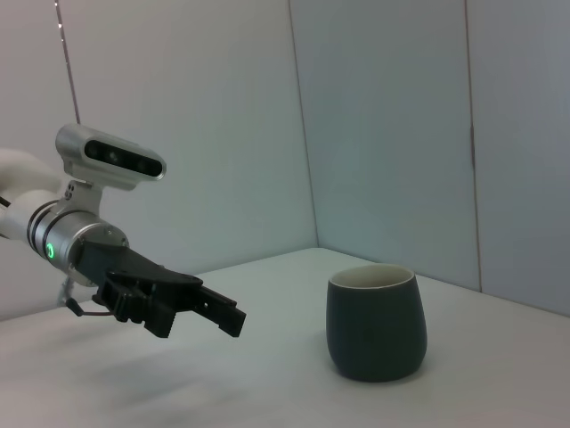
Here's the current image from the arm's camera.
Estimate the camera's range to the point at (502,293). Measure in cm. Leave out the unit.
64.8

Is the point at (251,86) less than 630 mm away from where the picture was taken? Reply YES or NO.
NO

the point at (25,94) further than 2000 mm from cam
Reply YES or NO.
NO

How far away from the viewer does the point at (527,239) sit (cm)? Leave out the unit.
60.3

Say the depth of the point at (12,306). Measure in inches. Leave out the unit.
31.5

